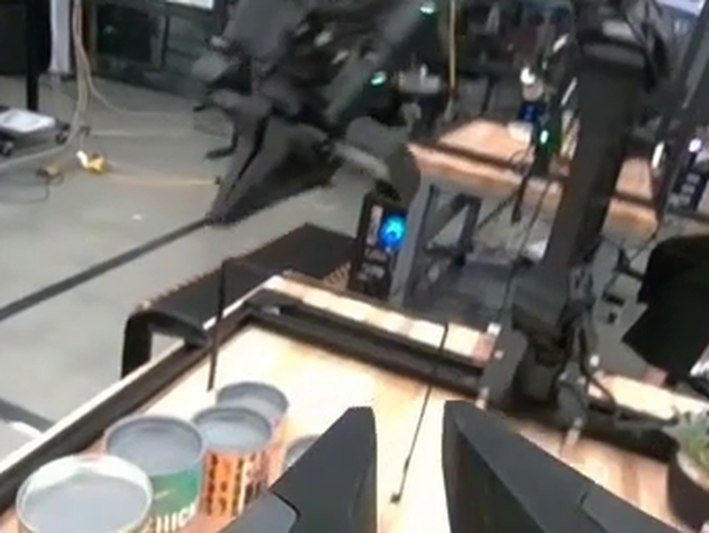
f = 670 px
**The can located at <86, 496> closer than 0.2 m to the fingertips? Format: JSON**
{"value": false}

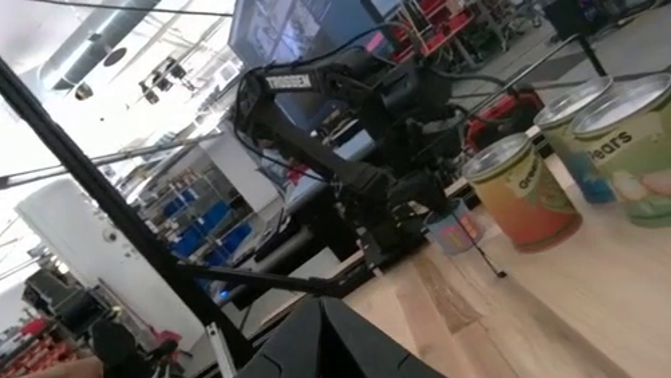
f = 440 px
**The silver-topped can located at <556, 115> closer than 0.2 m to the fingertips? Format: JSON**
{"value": false}

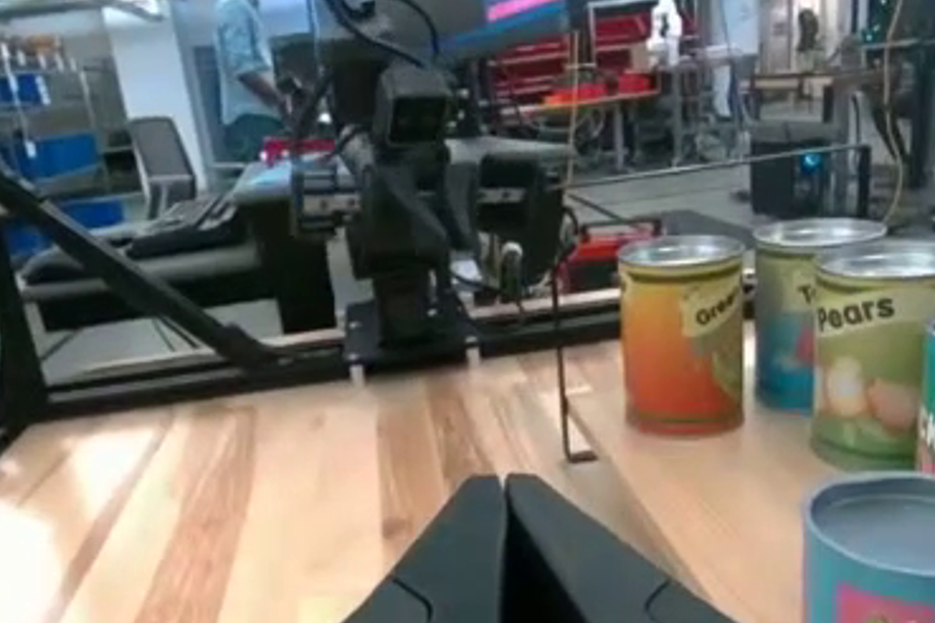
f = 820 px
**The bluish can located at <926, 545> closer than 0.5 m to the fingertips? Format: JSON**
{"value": true}

